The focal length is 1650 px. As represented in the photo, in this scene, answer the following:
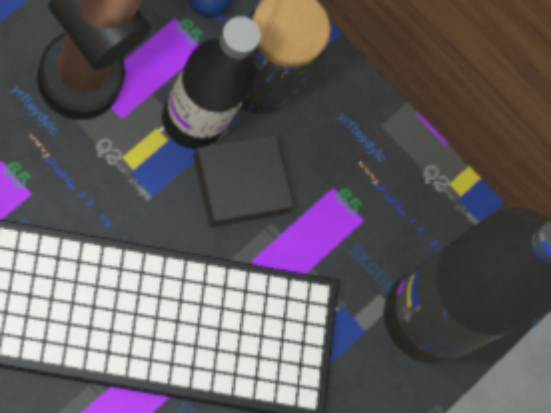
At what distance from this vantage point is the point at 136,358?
1.466m

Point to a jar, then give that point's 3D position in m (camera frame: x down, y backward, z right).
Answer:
[284, 48], at (-0.135, -1.425, 0.008)

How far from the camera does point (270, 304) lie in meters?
1.501

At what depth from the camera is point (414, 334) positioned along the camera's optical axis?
148.0cm

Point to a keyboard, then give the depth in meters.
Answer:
(132, 318), 1.471 meters

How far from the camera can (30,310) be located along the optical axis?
1.453m

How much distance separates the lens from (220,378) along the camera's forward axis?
1475mm

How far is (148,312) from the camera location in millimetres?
1475

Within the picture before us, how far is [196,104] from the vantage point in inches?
56.14

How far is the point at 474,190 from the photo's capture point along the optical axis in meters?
1.588
